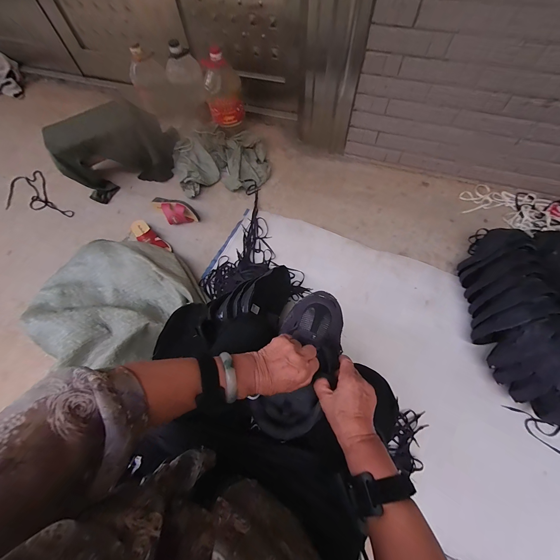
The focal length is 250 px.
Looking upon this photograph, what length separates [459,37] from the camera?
764 mm

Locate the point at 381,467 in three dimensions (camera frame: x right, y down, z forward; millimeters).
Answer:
(118, 216, 294)

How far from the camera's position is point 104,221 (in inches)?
43.77

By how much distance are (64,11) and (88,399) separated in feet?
6.496

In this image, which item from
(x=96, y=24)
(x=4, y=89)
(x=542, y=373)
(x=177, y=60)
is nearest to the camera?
(x=542, y=373)

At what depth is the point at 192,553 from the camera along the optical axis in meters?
0.215

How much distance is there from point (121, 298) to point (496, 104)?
142.2 cm

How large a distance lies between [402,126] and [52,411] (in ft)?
4.238

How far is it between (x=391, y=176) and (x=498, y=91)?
16.09 inches

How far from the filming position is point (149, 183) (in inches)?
45.96

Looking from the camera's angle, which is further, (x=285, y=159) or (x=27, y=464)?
(x=285, y=159)

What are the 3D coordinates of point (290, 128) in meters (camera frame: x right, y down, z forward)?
(0.052, -0.765, 1.285)

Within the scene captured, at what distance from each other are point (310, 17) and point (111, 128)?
84.5 centimetres

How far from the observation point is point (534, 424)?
74.7cm

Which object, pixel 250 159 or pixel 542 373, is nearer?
pixel 542 373

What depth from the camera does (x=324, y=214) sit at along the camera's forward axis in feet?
3.471

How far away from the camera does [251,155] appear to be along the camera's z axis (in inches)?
46.13

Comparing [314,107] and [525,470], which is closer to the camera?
[525,470]

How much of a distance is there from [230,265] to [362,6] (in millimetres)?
911

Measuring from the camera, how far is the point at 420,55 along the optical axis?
829 mm

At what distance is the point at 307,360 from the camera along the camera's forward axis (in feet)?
1.203

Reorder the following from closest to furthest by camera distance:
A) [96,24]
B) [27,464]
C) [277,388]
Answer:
[27,464], [277,388], [96,24]

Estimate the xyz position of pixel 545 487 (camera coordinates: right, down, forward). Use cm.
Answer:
(73.5, 57.4, 70.4)
